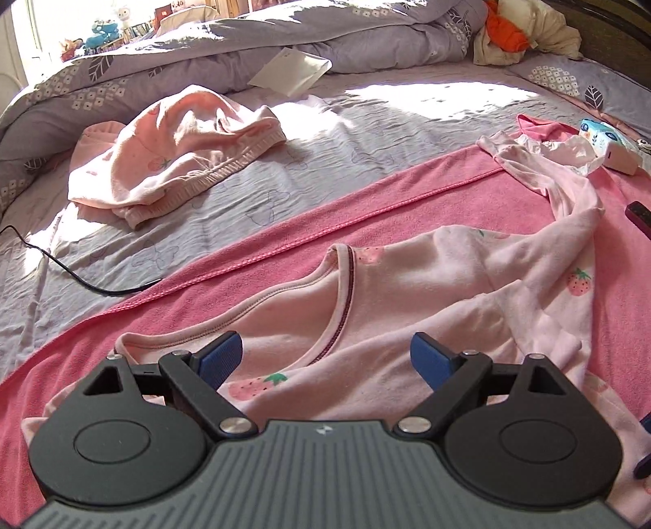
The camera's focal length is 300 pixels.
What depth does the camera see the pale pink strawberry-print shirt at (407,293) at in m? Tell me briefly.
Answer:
Estimated at 0.199 metres.
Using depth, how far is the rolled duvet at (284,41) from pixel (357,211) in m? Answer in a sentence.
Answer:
I'd say 0.595 metres.
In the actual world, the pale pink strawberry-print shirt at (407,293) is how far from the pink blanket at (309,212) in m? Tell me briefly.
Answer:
roughly 0.123 metres
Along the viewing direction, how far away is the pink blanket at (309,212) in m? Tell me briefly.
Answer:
Maybe 0.275 metres.
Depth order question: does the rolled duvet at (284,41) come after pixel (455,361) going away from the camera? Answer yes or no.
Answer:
yes
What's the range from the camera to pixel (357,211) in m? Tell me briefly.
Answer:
About 0.279 metres.
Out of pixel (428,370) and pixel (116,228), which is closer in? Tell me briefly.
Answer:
Closer: pixel (428,370)
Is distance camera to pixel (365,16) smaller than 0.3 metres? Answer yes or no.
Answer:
no
